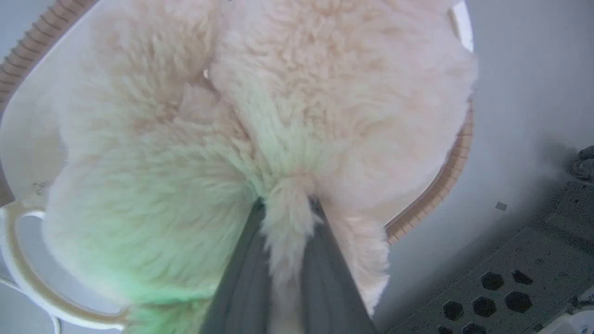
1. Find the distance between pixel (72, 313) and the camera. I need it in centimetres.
Around 14.0 centimetres
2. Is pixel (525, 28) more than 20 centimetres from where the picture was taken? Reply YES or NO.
YES
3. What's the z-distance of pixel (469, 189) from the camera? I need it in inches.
Around 12.5 inches
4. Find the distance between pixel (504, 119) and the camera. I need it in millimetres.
Around 299 millimetres
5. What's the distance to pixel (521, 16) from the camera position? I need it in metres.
Around 0.273 metres
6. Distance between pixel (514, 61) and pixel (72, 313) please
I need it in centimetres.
Around 52.1 centimetres
